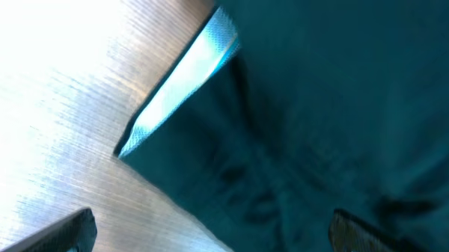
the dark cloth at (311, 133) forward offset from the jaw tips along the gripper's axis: 9.1 centimetres
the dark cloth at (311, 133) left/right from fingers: 7.2 centimetres to the right
